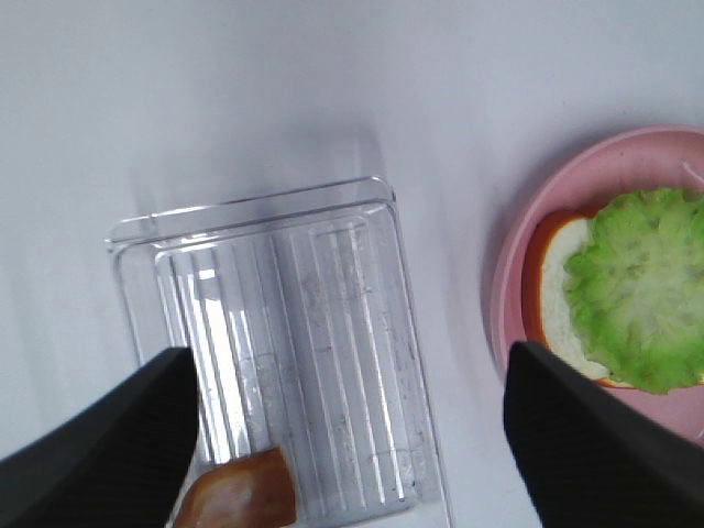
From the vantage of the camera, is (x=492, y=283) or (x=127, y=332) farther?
(x=492, y=283)

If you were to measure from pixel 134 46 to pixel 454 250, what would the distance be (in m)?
0.205

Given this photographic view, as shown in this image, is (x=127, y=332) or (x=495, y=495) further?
(x=495, y=495)

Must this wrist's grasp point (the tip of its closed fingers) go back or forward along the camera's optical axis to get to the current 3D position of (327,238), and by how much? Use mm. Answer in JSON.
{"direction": "forward", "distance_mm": 184}

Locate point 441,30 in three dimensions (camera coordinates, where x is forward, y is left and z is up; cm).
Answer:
(30.9, -5.2, 11.9)

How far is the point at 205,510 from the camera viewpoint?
0.941 feet

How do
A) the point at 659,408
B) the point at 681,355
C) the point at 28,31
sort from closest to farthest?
1. the point at 28,31
2. the point at 681,355
3. the point at 659,408

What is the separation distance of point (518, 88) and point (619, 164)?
0.074 m

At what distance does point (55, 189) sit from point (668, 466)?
0.954 feet

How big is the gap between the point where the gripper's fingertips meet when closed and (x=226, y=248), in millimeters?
190

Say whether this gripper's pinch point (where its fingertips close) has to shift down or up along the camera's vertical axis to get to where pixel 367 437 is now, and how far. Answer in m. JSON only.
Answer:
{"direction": "down", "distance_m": 0.081}

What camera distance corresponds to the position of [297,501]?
0.306 metres

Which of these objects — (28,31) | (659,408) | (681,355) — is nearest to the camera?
(28,31)

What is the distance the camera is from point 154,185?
0.289 m

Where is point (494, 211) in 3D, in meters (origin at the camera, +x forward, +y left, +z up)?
(0.319, -0.085, 0.016)

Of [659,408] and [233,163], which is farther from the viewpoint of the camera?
[659,408]

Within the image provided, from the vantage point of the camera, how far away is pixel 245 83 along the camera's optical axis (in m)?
0.294

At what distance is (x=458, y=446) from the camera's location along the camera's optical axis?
32.2 centimetres

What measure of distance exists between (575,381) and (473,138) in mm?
235

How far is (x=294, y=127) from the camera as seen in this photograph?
0.299m

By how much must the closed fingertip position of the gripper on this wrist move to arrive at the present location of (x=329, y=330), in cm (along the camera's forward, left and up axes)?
(18.6, 1.2, -2.0)

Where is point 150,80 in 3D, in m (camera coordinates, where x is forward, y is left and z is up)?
(0.286, 0.105, 0.083)

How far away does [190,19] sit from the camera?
0.944ft

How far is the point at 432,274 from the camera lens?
1.034 feet

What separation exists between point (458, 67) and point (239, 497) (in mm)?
268

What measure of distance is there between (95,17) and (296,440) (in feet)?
0.818

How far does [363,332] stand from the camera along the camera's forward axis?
309mm
